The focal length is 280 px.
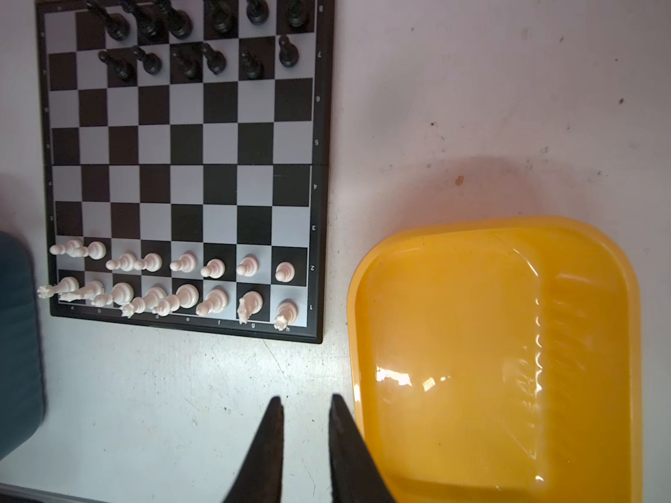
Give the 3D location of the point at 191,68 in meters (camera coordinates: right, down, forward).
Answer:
(-0.121, -0.145, 0.224)

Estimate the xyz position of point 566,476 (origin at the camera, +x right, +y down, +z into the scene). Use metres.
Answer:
(0.174, 0.160, 0.237)

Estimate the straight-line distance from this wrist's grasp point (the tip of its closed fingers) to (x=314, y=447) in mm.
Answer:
215

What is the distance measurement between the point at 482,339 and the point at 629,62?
8.56 inches

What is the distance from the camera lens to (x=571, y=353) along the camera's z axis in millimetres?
224

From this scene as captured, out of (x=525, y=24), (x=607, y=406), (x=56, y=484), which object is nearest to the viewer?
(x=607, y=406)

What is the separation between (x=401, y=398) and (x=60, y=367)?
1.190 feet

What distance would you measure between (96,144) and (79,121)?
27 mm

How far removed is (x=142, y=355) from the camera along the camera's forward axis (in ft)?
0.894

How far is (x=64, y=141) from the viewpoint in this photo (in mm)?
241

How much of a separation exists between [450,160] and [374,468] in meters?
0.226

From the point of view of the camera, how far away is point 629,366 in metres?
0.184

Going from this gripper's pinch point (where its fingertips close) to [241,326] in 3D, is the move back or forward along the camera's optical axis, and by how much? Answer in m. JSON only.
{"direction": "forward", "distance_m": 0.152}

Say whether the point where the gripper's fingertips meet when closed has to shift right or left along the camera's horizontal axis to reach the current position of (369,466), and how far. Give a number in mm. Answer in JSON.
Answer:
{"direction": "right", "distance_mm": 20}

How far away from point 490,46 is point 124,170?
0.323 metres

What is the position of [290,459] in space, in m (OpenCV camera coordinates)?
(-0.045, 0.190, 0.272)

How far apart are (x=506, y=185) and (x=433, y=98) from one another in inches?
3.43

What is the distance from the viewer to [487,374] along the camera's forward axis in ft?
0.822

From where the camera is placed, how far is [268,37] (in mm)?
224

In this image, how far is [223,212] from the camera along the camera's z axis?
0.781 ft

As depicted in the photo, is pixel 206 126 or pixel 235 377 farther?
pixel 235 377

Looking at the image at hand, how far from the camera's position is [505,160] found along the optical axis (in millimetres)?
240

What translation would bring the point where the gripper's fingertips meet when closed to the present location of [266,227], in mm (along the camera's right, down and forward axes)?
(-48, -69, 144)

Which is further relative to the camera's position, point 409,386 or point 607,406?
point 409,386

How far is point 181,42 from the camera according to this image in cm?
22.8

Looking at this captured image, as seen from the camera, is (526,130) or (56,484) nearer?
(526,130)

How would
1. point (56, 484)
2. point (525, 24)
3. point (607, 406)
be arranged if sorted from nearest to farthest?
point (607, 406)
point (525, 24)
point (56, 484)
